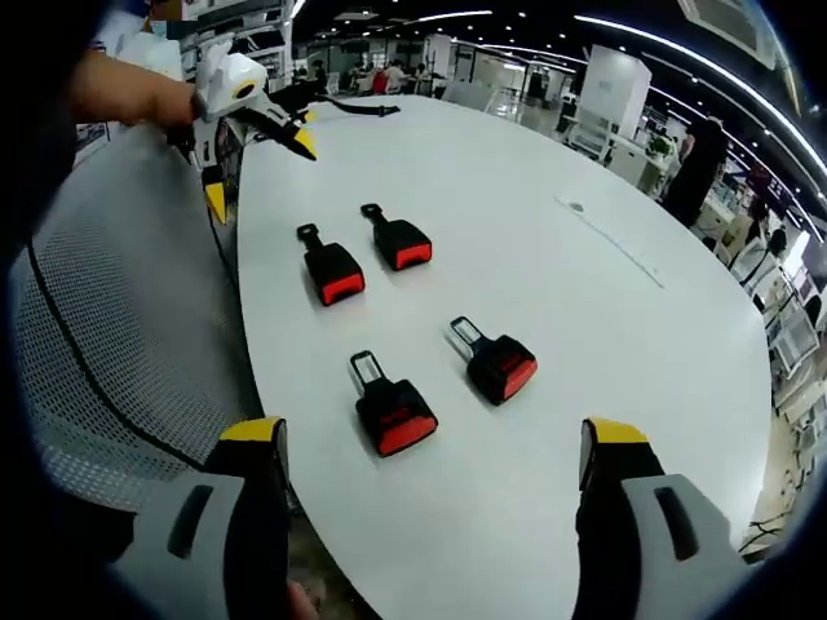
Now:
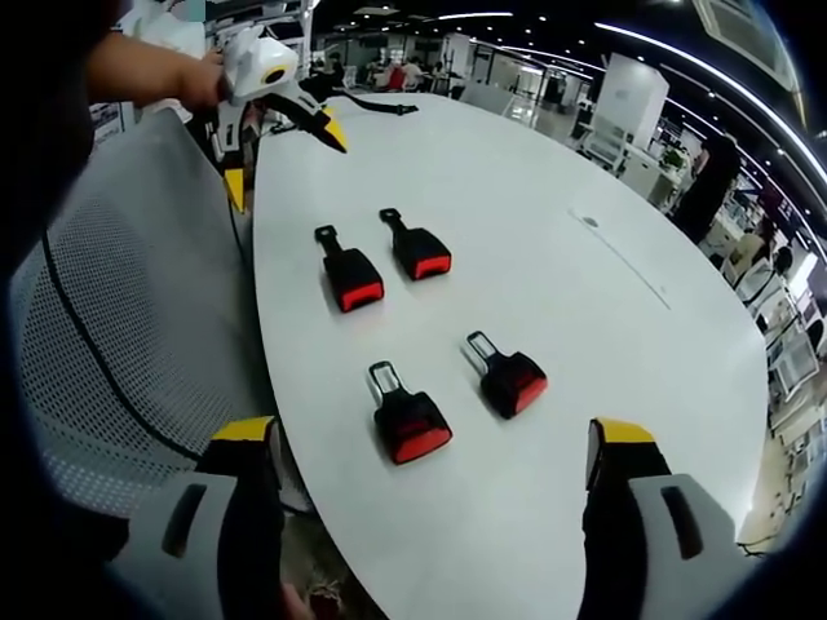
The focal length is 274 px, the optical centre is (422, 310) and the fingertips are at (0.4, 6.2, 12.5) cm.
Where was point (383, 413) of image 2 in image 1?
[365, 404]
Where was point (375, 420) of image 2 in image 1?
[357, 411]
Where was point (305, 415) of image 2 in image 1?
[290, 410]
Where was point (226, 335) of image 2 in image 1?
[213, 337]
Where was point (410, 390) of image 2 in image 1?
[392, 379]
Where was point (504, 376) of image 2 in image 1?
[490, 361]
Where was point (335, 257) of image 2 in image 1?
[316, 253]
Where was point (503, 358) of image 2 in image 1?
[488, 342]
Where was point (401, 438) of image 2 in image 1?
[385, 428]
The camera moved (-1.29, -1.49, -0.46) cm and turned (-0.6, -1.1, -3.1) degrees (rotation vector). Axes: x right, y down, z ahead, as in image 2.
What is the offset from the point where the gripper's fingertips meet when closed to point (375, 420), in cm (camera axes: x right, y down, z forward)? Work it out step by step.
Match in image 1: (357, 411)
Lens distortion: too large to triangulate
Depth ≈ 21.0 cm
Right of the camera ≈ -3.8 cm
Down from the camera ≈ 9.0 cm
From the fingertips = (right, down, depth) - fingertips = (-3.8, 9.0, 21.0) - (0.4, 6.2, 12.5) = (-4.2, 2.8, 8.5) cm
If I closed now, would that point be between the fingertips? no
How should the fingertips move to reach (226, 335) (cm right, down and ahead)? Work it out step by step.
Match in image 1: (213, 337)
Lens distortion: too large to triangulate
Depth ≈ 23.7 cm
Right of the camera ≈ -20.8 cm
Down from the camera ≈ 2.6 cm
From the fingertips = (right, down, depth) - fingertips = (-20.8, 2.6, 23.7) - (0.4, 6.2, 12.5) = (-21.2, -3.6, 11.2) cm
If I closed now, would that point be between the fingertips? no
